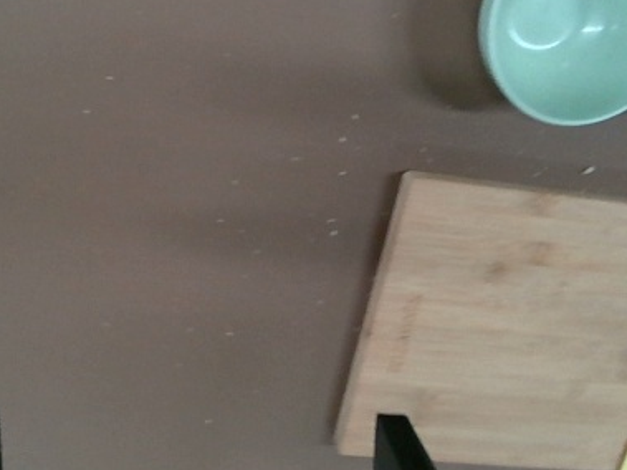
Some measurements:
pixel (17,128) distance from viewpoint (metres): 0.389
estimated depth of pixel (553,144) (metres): 0.462
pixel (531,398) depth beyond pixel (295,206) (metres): 0.088
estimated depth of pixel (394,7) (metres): 0.401
